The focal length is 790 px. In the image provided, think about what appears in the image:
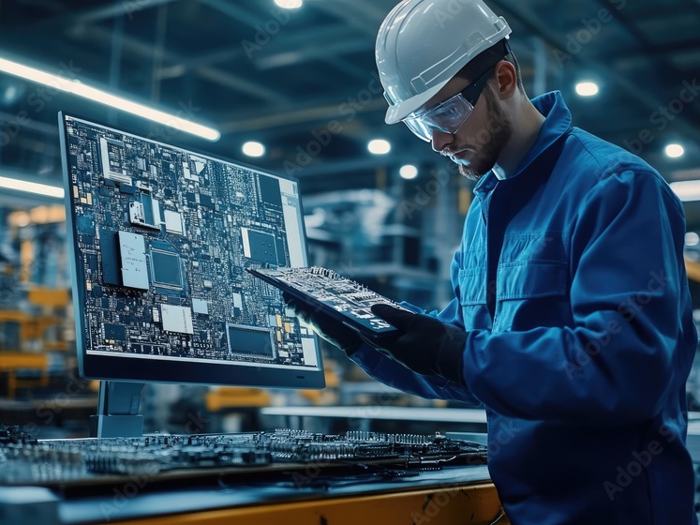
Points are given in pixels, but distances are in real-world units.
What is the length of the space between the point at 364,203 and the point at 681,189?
563cm

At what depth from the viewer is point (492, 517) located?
1463 millimetres

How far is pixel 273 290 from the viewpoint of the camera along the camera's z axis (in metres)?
1.81

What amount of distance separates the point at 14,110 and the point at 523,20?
669 centimetres

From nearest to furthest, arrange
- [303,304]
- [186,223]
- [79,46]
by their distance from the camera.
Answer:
[303,304], [186,223], [79,46]

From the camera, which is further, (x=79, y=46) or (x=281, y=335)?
(x=79, y=46)

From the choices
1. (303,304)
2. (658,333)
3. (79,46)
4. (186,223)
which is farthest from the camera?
(79,46)

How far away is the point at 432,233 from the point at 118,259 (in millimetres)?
12597

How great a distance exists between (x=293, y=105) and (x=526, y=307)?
9526 mm

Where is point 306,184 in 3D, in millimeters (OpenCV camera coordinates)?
(-784, -1430, 14437)

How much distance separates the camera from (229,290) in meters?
1.71

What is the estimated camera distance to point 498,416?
1389 millimetres

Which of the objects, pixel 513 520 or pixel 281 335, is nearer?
pixel 513 520

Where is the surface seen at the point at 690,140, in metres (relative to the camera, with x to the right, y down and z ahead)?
(4.47, -1.61, 10.12)

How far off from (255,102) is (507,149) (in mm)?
10589

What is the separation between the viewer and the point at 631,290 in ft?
3.78

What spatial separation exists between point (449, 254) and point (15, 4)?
6.10 metres

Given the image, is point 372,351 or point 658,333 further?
point 372,351

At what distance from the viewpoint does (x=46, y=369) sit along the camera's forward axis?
28.0ft

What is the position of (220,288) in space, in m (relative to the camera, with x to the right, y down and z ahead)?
(-0.27, 0.05, 1.69)

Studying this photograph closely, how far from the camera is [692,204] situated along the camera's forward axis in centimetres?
1423

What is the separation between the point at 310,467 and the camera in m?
1.20

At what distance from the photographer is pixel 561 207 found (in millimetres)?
1353
